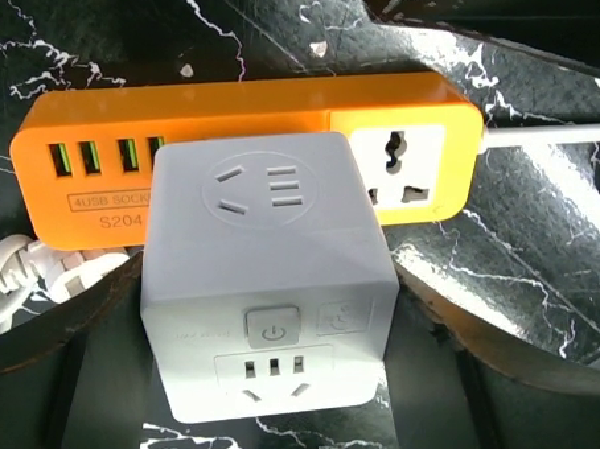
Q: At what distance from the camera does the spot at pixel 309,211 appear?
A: approximately 13.0 centimeters
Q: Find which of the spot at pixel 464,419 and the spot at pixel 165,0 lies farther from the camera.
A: the spot at pixel 165,0
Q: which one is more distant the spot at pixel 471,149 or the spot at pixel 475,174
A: the spot at pixel 475,174
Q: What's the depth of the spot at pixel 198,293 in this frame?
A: approximately 11.2 centimeters
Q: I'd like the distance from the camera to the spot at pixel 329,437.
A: approximately 32.6 centimeters
